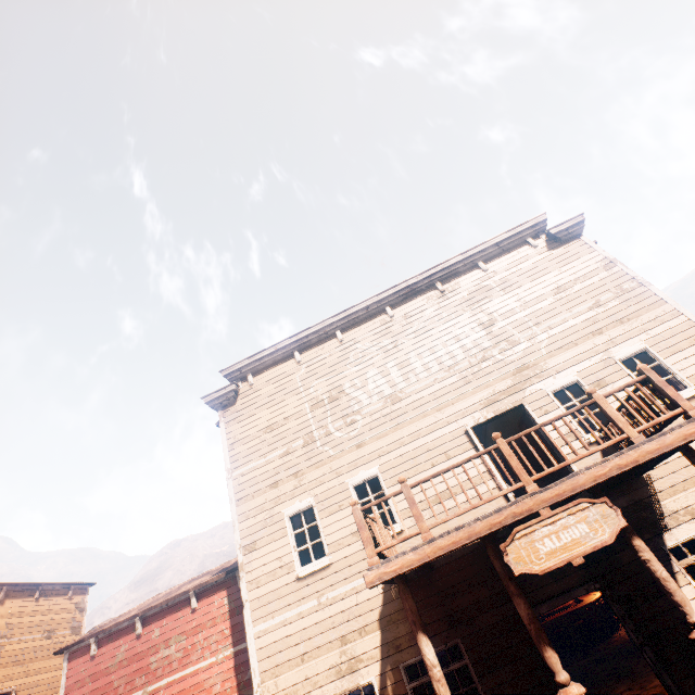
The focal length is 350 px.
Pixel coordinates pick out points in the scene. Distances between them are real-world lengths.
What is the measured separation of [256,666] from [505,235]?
1455 centimetres

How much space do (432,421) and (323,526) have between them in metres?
4.13

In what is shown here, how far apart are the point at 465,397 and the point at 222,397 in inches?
324

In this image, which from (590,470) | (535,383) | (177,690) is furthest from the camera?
(177,690)

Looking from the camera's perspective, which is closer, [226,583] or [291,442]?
[291,442]

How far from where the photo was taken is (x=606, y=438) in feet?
27.4

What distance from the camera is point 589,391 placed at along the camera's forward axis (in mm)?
6254

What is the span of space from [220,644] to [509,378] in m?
12.3

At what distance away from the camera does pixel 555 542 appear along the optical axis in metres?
5.16

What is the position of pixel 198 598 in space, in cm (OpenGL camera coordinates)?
(-515, -867, -1198)

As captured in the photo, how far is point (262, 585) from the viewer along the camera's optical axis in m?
8.97

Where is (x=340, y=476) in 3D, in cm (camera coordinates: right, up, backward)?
(-20, -367, -991)

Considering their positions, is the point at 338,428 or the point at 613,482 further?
the point at 338,428

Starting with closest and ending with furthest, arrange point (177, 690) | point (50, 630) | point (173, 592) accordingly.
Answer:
point (177, 690) → point (173, 592) → point (50, 630)

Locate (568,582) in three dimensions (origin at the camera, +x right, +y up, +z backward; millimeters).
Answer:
(4660, -4958, -7328)

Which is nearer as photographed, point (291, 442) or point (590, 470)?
point (590, 470)

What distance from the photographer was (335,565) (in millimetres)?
8750

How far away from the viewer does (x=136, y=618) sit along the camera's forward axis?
12055mm

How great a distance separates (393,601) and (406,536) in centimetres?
342

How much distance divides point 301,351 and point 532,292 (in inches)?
318

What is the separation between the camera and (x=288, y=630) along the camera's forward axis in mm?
8289

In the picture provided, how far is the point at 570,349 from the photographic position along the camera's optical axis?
9.97 meters

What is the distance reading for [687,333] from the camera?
9.27 metres
